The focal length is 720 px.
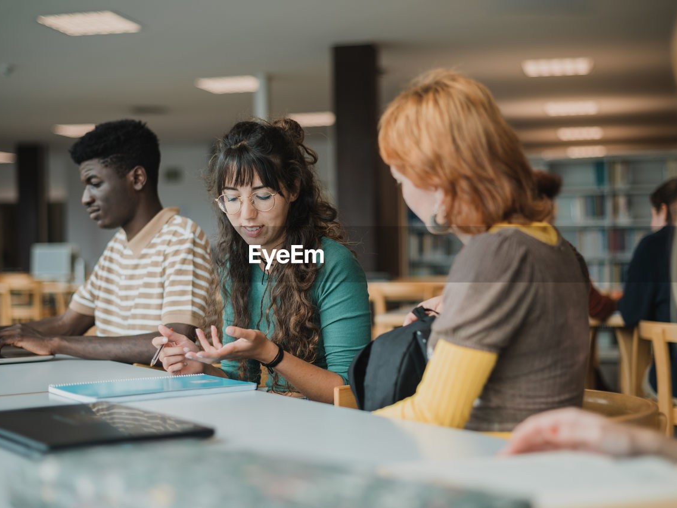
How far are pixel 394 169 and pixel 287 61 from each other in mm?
5714

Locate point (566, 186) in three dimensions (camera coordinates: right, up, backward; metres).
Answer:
(2.50, 0.74, -7.87)

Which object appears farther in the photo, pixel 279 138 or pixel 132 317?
pixel 132 317

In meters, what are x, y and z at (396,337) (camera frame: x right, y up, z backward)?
(0.10, -0.14, -1.22)

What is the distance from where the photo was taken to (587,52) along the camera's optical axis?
6.27 meters

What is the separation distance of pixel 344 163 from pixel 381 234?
1.10 meters

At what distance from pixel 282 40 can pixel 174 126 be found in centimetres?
457

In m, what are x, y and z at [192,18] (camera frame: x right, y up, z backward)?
(-1.07, 1.73, -5.28)

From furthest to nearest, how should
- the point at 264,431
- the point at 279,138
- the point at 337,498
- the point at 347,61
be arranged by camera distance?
the point at 347,61
the point at 279,138
the point at 264,431
the point at 337,498

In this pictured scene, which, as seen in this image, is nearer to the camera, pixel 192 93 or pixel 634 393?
pixel 634 393

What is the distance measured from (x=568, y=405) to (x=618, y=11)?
15.9ft

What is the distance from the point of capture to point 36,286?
710 cm

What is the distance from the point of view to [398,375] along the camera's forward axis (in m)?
1.19

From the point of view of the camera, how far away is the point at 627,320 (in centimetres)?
313

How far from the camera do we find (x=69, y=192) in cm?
1232

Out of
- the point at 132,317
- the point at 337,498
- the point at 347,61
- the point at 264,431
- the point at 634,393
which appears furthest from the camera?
the point at 347,61

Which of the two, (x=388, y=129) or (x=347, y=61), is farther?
(x=347, y=61)

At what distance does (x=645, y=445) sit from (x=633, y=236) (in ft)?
25.3

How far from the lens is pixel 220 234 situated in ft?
6.73

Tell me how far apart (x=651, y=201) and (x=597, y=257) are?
4.36 meters

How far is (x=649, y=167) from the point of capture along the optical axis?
7786 mm

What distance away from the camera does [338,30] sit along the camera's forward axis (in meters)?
5.66

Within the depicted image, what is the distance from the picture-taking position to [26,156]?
1096 cm
